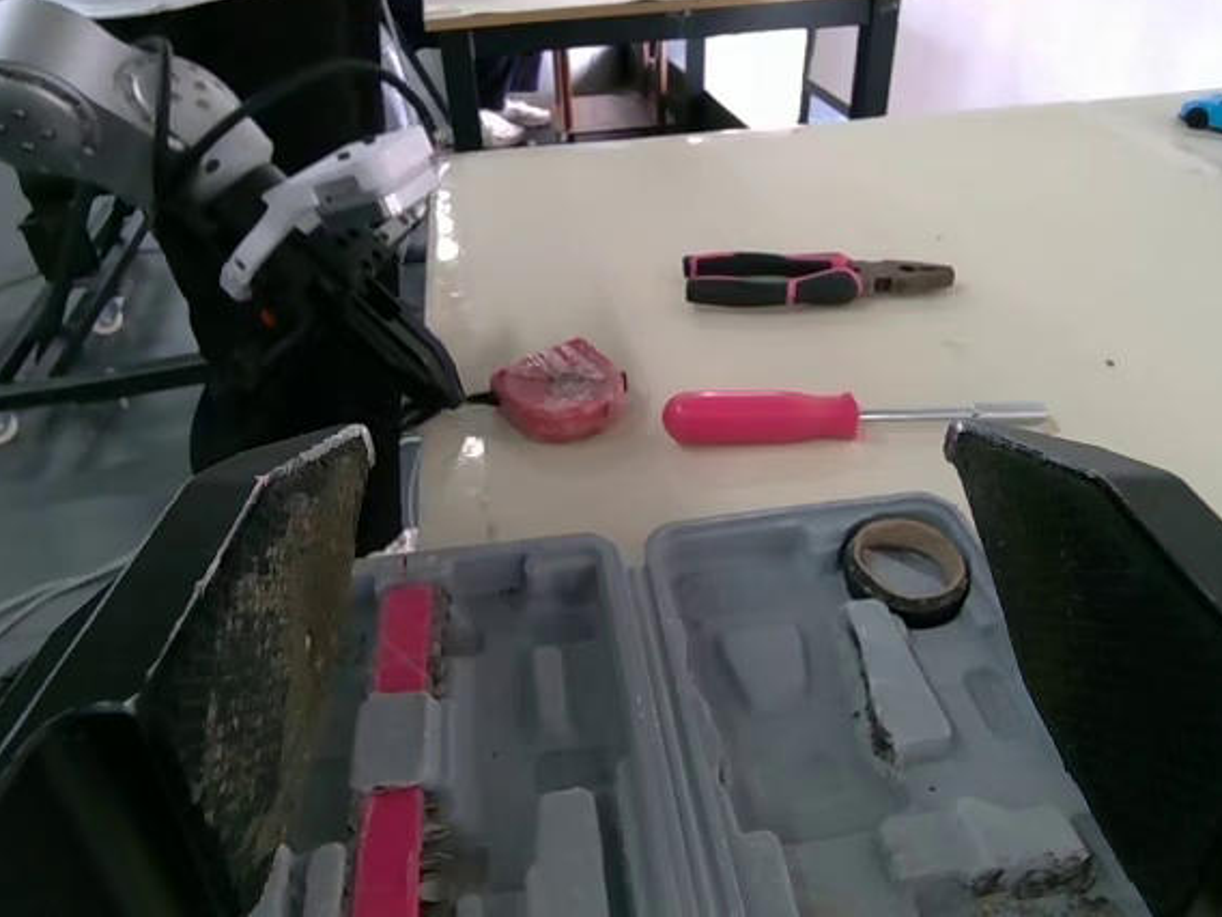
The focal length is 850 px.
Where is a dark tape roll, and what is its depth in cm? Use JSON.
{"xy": [902, 534], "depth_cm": 30.3}
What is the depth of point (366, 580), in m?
0.292
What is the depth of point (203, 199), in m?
0.355
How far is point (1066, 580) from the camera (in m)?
0.077
